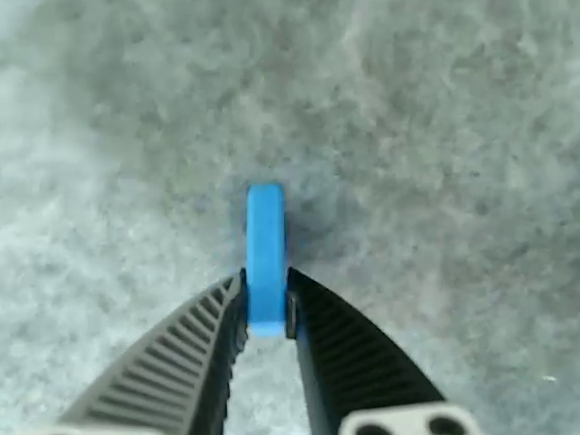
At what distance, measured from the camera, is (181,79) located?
0.103 m

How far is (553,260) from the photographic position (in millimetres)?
130

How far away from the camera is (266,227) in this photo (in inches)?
4.44

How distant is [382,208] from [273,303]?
1.47 inches

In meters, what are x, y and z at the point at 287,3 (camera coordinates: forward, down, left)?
(0.097, -0.045, 0.001)

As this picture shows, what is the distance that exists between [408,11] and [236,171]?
5.3 cm

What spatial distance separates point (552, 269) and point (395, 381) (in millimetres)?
74

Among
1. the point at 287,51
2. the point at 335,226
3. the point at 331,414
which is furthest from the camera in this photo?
the point at 335,226

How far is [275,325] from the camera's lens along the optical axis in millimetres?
114

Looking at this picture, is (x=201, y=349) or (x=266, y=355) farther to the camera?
(x=266, y=355)

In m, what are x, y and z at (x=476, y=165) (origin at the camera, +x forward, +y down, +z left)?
(0.116, -0.013, -0.047)

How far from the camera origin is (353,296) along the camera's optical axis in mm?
132

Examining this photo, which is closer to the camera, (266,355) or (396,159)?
(396,159)

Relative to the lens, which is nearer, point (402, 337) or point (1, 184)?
point (1, 184)

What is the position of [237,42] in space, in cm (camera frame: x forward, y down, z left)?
(10.0, -3.8, 1.1)

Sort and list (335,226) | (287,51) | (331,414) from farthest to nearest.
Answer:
(335,226), (287,51), (331,414)

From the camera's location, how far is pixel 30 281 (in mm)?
124

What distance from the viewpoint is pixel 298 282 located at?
0.117m

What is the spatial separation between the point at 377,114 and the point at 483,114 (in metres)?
0.026

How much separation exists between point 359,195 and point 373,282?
28mm

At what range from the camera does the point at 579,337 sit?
14.6 centimetres

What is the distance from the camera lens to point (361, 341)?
0.318 feet

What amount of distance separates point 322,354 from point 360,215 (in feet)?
0.134
